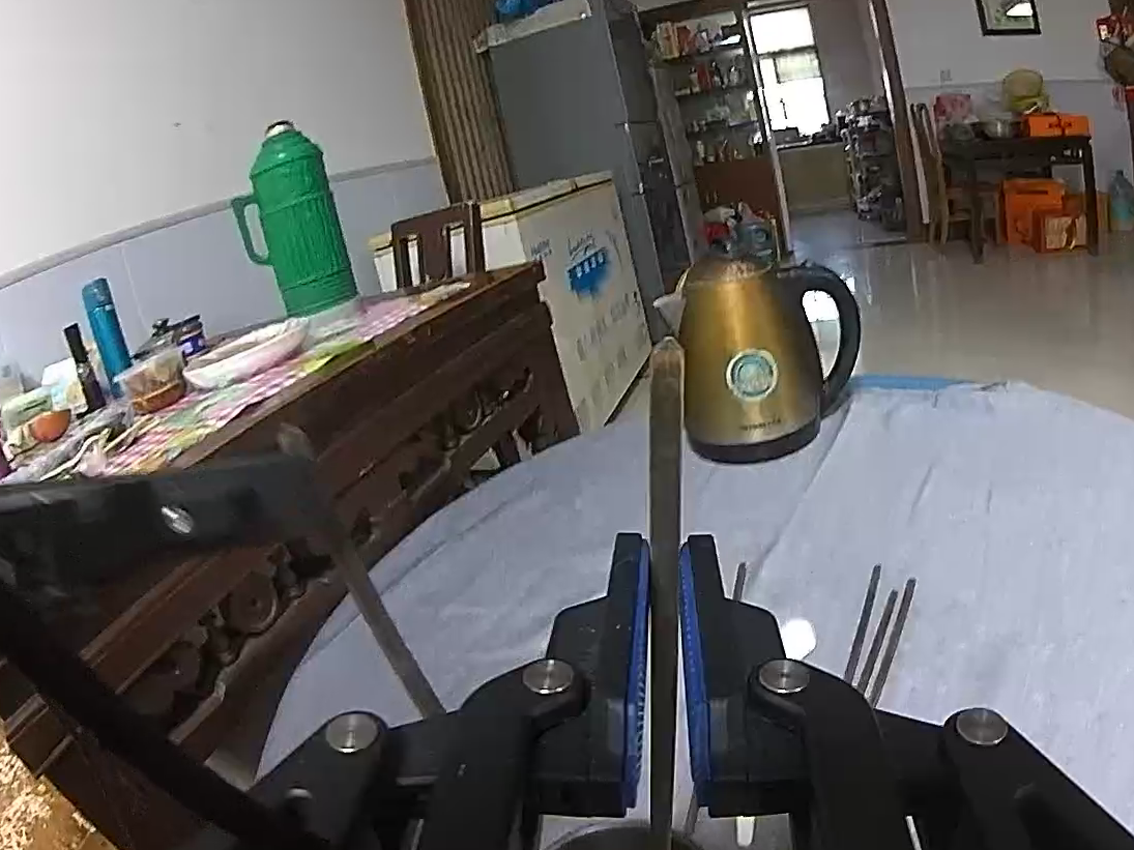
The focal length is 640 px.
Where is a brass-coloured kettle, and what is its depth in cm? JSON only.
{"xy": [757, 390], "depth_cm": 64.8}
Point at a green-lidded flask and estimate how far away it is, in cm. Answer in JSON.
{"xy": [291, 195], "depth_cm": 80.9}
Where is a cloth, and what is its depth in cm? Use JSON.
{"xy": [1102, 592], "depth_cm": 36.5}
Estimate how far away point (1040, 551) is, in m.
0.429
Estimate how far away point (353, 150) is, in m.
1.971
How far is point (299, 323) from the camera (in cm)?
77.7
